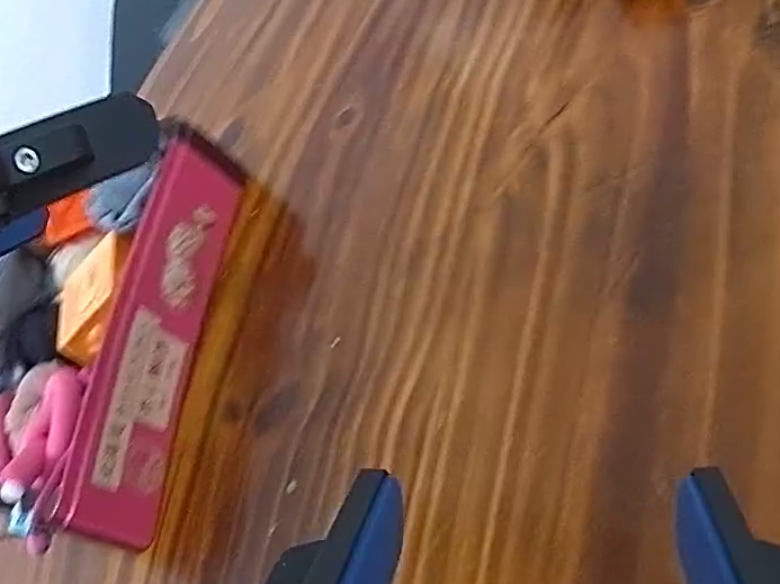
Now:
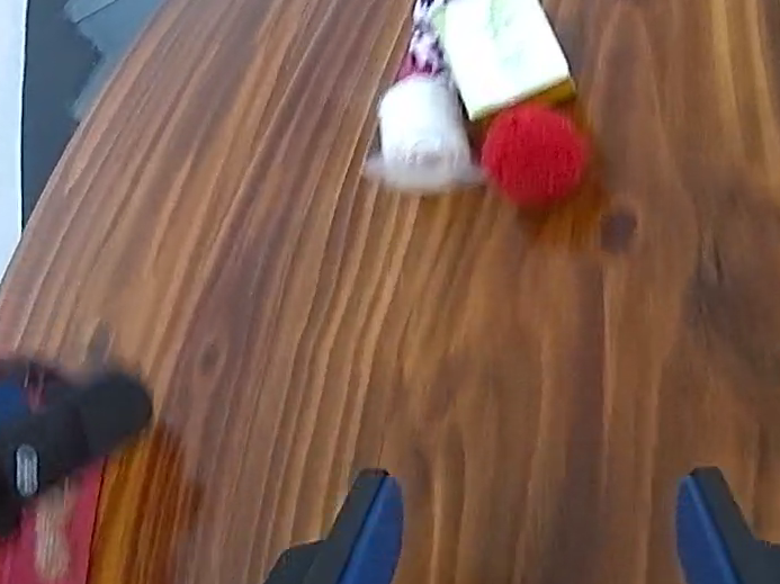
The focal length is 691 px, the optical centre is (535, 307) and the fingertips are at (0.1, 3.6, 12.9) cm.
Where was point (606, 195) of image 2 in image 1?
out of view
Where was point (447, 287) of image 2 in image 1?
[562, 38]
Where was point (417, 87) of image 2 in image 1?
out of view
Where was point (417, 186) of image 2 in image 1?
out of view
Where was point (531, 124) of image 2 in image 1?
out of view
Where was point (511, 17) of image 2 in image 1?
out of view
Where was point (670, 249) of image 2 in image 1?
[740, 2]
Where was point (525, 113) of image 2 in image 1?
out of view
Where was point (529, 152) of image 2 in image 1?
out of view
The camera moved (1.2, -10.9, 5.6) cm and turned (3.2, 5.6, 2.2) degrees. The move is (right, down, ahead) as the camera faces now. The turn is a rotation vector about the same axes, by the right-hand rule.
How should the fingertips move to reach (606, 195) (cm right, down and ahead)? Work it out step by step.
Match in image 1: out of view, so can't triangulate
Estimated depth ≈ 27.7 cm
Right of the camera = (x − centre x) × depth / focal length = (606 − 535) × 27.7 / 691 = 2.8 cm
Down from the camera = (y − centre y) × depth / focal length = (195 − 307) × 27.7 / 691 = -4.5 cm
From the fingertips = (right, down, depth) − fingertips = (2.8, -4.5, 27.7) − (0.1, 3.6, 12.9) = (2.7, -8.1, 14.8) cm
Between the fingers? no
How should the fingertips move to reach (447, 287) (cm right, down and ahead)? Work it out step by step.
Match in image 1: (562, 38)
Lens distortion: too large to triangulate
Estimated depth ≈ 28.3 cm
Right of the camera = (x − centre x) × depth / focal length = (447 − 535) × 28.3 / 691 = -3.6 cm
Down from the camera = (y − centre y) × depth / focal length = (287 − 307) × 28.3 / 691 = -0.8 cm
From the fingertips = (right, down, depth) − fingertips = (-3.6, -0.8, 28.3) − (0.1, 3.6, 12.9) = (-3.7, -4.4, 15.4) cm
Between the fingers? no
